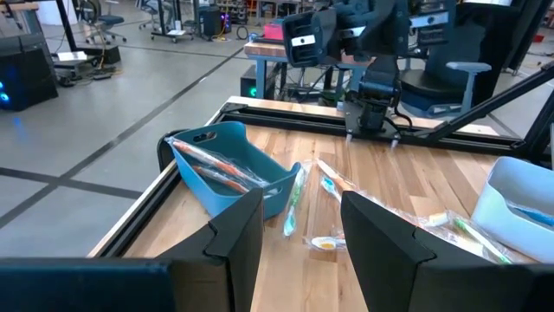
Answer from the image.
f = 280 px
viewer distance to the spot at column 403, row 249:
6 cm
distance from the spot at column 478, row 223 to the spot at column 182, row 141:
48 cm
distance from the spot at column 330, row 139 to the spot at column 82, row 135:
248 cm
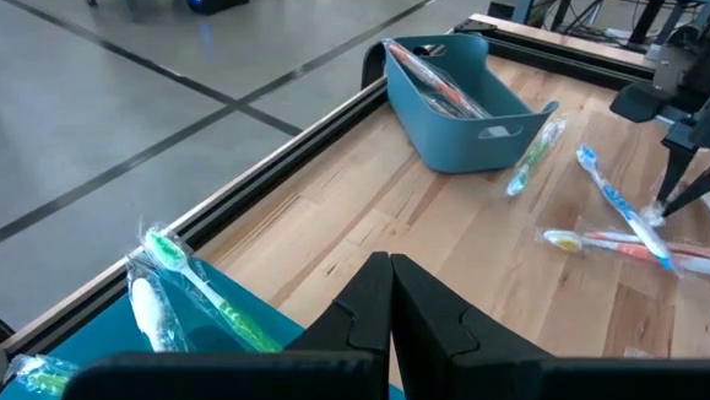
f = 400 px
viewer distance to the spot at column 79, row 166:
174 cm
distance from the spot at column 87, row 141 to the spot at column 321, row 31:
188 cm
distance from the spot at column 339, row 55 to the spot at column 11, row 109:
190 cm
